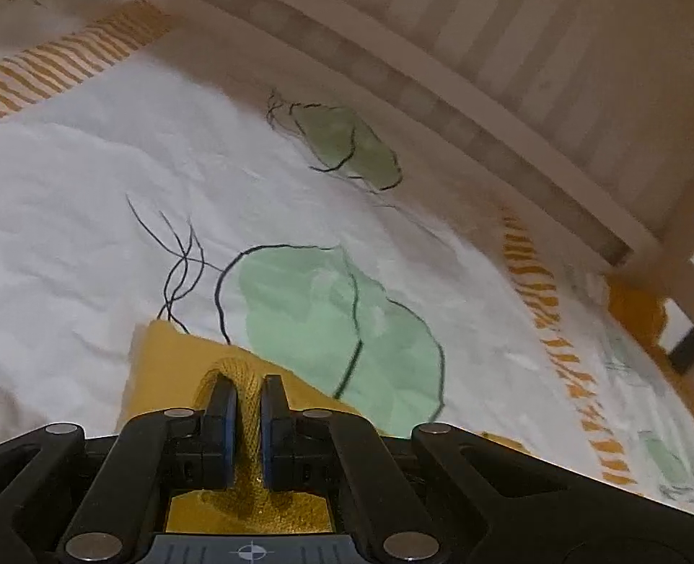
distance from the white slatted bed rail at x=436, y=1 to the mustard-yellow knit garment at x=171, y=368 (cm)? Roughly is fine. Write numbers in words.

Ninety-eight centimetres

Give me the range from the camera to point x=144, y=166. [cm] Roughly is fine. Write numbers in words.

Forty-nine centimetres

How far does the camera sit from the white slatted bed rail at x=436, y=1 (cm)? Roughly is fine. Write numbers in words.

One hundred centimetres

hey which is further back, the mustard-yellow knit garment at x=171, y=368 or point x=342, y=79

Point x=342, y=79

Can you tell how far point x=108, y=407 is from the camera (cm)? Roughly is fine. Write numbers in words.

Twenty-six centimetres

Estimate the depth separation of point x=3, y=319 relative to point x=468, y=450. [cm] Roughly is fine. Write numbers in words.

Sixteen centimetres

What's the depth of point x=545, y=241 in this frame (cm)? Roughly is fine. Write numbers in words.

One hundred twelve centimetres

